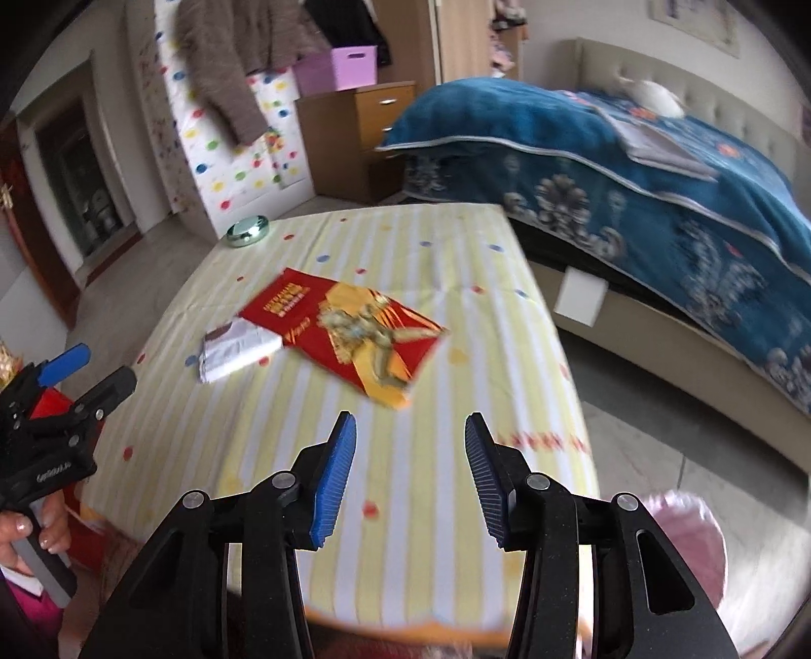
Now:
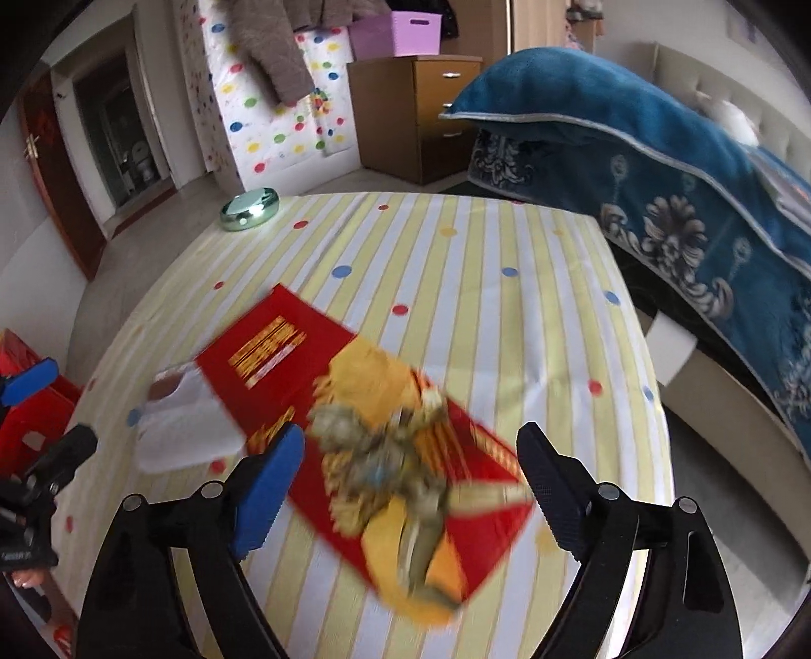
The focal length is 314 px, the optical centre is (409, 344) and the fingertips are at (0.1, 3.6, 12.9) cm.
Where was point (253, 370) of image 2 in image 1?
[281, 308]
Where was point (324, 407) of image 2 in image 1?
[325, 312]
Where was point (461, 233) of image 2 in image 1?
[394, 227]
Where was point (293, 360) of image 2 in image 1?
[304, 299]
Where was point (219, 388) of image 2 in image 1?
[259, 322]
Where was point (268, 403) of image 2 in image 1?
[293, 319]
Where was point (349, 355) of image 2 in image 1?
[336, 290]
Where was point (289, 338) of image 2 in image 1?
[299, 291]
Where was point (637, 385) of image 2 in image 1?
[511, 288]
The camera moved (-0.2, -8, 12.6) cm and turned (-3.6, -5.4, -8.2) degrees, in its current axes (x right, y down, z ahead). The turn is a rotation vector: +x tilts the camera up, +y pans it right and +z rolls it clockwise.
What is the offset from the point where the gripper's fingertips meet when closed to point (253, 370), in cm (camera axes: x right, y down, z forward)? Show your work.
In image 1: (281, 308)
Lens distortion: too large to triangulate
Estimated depth ~ 15.4 cm
Right of the camera ~ -8.4 cm
Down from the camera ~ 1.4 cm
From the fingertips = (right, down, depth) - fingertips = (-8.4, 1.4, 15.4) - (0.1, 3.6, 12.9) = (-8.5, -2.2, 2.5) cm
Between the fingers? no
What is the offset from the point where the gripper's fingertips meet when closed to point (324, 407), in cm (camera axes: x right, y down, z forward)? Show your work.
In image 1: (325, 312)
Lens distortion: small
With the camera's turn undone = (325, 312) rotated by (3.6, 5.4, 8.2) degrees = (362, 283)
Parallax in y = 283 - 407 = -124 px
Pixels from centre = 283 - 344 = -61 px
Depth = (focal length * move down - pixels from centre * move ahead) / parallax = (314 * (-8) - (-61) * 12.6) / (-124) = (-2512 - (-768.6)) / (-124) = -1743.4 / (-124) = 14.1 cm
Right of the camera ~ -4.0 cm
Down from the camera ~ 2.9 cm
From the fingertips = (right, down, depth) - fingertips = (-4.0, 2.9, 14.1) - (0.1, 3.6, 12.9) = (-4.1, -0.7, 1.2) cm
Between the fingers? maybe
